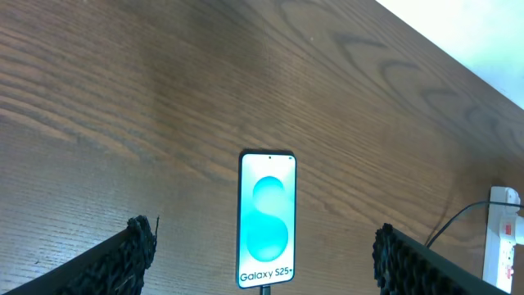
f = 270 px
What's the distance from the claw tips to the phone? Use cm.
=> The gap is 22.9cm.
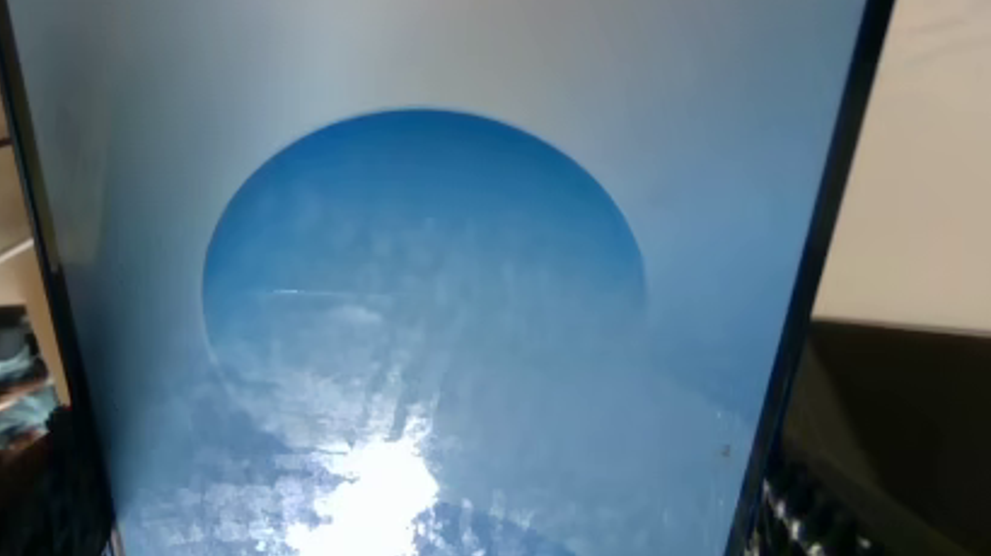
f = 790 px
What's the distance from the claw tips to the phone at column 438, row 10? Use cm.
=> The gap is 5.6cm.
